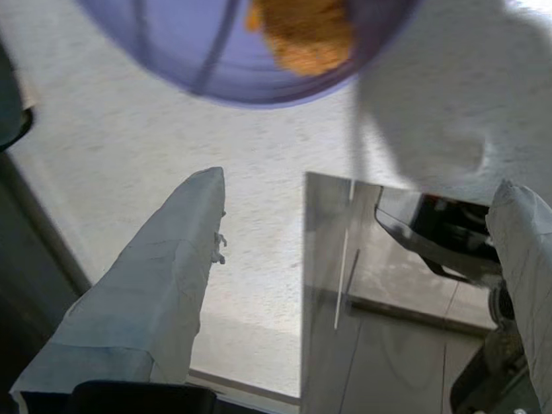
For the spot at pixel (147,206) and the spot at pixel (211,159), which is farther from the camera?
spot at pixel (147,206)
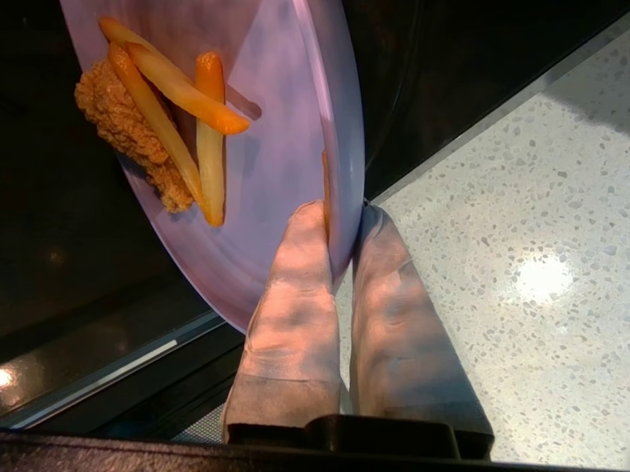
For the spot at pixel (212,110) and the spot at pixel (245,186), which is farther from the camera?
spot at pixel (245,186)
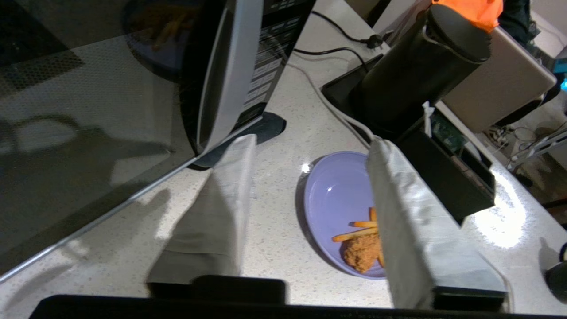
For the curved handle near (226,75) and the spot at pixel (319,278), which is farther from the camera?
spot at pixel (319,278)
